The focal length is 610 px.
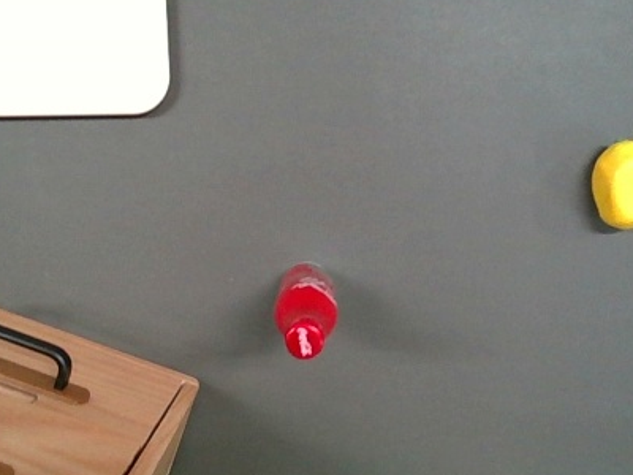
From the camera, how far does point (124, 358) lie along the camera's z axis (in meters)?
0.595

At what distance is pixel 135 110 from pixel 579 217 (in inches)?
17.36

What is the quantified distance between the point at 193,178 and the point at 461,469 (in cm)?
41.2

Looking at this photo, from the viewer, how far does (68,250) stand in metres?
0.596

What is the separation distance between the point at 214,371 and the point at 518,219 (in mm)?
340

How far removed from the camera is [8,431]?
392 mm

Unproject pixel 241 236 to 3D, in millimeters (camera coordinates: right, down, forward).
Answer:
(-74, 0, 600)

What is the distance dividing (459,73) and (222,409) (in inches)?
15.99

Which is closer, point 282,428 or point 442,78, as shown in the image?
point 442,78

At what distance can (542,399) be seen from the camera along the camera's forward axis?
63.2 cm

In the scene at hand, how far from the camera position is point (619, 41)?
23.18 inches

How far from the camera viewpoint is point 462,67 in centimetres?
58.7

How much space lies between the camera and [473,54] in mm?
586

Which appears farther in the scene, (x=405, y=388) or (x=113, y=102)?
(x=405, y=388)

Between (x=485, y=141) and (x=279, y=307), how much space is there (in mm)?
263

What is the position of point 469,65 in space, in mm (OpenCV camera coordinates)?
(142, -159, 587)

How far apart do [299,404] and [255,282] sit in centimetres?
13.7

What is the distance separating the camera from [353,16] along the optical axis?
1.895ft

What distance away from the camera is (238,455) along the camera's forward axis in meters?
0.629

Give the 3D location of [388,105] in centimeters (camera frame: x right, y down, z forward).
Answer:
(6.7, -12.4, 58.9)

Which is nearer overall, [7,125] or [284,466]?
[7,125]
